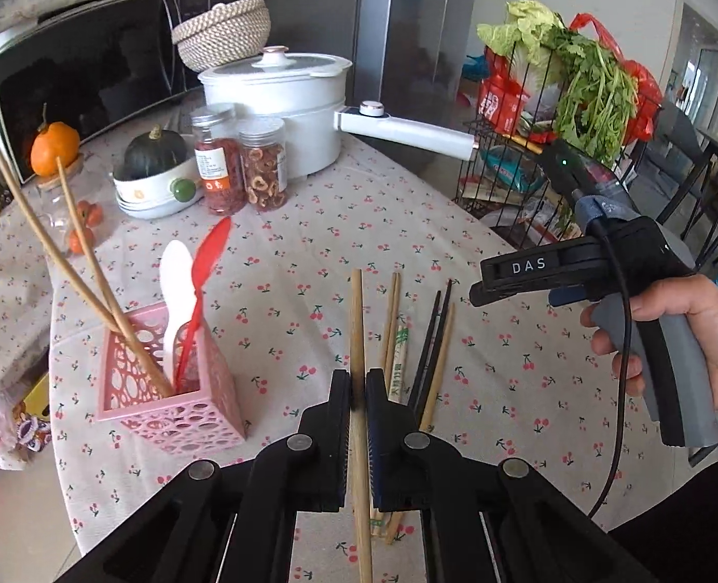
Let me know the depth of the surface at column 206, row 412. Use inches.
6.5
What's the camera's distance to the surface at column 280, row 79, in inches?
13.1
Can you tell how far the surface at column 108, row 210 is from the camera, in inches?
15.6
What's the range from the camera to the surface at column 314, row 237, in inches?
15.4
